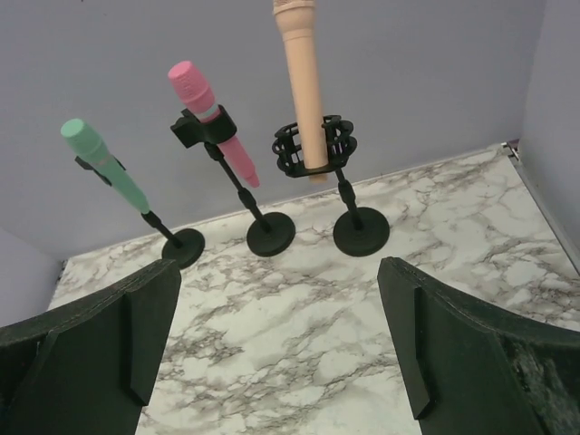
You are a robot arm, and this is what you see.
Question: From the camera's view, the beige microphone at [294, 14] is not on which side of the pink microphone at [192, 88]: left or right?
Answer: left

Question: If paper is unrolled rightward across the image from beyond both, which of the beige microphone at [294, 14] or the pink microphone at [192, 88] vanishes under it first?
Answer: the pink microphone

